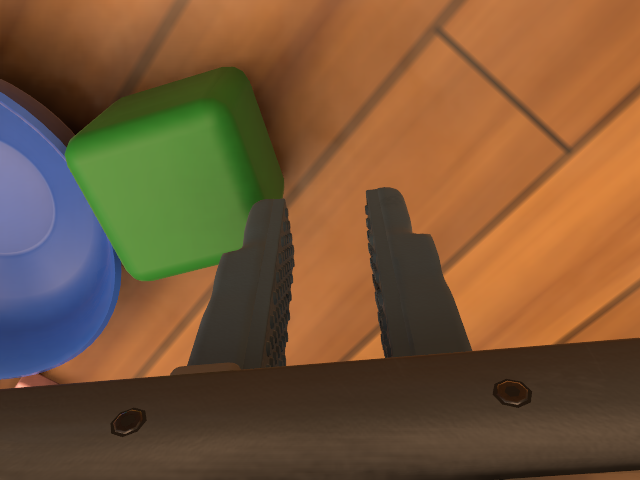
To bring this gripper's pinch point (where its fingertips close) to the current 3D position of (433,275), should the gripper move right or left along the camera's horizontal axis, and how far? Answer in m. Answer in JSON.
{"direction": "right", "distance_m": 0.022}

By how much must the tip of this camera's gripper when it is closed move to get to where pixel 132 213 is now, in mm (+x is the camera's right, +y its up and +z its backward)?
(-65, 3, -15)

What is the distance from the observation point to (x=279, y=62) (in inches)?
8.28

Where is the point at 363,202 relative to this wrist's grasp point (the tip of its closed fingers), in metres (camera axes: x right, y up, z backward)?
(0.017, 0.011, -0.077)

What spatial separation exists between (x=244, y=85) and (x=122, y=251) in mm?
74

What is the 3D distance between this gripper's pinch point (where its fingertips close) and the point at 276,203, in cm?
1.8

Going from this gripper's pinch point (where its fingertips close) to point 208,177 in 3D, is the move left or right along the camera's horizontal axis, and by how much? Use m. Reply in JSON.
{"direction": "left", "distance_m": 0.038}

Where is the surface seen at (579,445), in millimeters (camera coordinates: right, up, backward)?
(29, -23, -61)

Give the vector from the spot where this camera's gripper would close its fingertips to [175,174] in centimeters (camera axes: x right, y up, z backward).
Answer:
(-4.9, 1.6, -0.8)

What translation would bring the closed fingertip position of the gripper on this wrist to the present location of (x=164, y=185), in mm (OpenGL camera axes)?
(-53, 12, -10)

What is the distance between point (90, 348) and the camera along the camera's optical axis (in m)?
0.285

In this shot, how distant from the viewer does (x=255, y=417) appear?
2.76 inches

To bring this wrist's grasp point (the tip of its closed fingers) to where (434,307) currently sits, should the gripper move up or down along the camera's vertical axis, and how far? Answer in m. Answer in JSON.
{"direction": "down", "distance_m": 0.019}

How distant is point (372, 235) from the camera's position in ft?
0.447

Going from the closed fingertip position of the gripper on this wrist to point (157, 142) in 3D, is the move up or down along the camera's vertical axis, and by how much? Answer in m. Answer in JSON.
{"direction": "up", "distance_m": 0.025}

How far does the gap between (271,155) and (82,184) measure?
71 mm

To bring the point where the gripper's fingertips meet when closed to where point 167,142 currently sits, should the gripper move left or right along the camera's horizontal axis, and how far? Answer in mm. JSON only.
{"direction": "left", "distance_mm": 50}

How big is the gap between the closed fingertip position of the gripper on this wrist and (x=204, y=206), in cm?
4.3

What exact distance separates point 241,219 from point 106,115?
0.198ft

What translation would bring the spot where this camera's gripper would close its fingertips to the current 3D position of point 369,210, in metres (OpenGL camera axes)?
(0.011, 0.003, 0.018)
